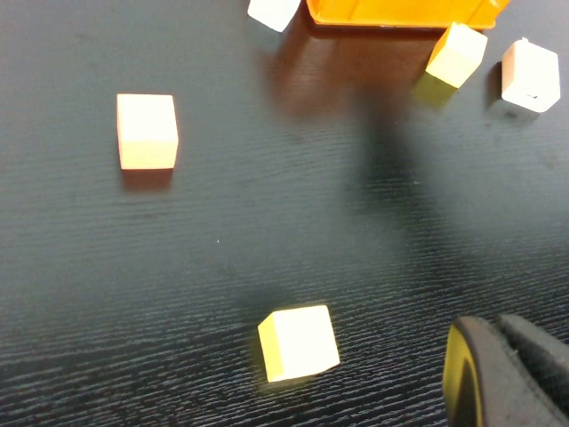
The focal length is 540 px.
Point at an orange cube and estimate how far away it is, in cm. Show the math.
Pixel: (147, 129)
Edges: (148, 94), (148, 169)
Span in pixels = 169 − 94 = 75 px
Actual span ≈ 5.2 cm
Distance from the camera = focal length × actual span ÷ span in pixels = 540 × 5.2 ÷ 75 = 37.4 cm
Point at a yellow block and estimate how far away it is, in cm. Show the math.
Pixel: (297, 335)
Edges: (262, 349), (333, 335)
Span in pixels = √((333 − 262)² + (349 − 335)²) = 72 px
Actual span ≈ 4.6 cm
Distance from the camera = focal length × actual span ÷ span in pixels = 540 × 4.6 ÷ 72 = 34.5 cm
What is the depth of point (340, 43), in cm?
49.3
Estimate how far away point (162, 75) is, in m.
0.426
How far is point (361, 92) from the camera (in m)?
0.472
